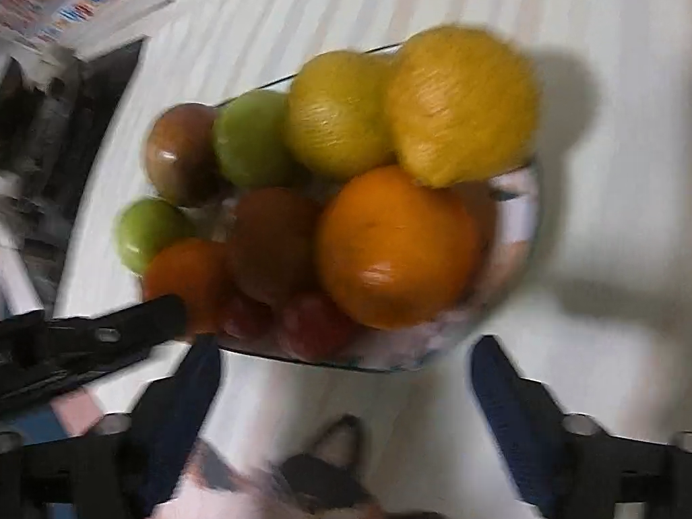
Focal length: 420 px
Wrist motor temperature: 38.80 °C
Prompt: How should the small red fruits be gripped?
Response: Grip them gently with light force so they don't get squashed or bruised.

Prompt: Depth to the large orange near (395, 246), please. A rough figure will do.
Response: Approximately 141 millimeters.

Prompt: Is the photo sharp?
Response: No, the photo is rather blurry and grainy, with soft edges.

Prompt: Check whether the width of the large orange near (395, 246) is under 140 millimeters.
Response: Yes.

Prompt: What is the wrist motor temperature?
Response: 38.80 °C

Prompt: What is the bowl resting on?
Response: It rests on a pale surface with faint stripes.

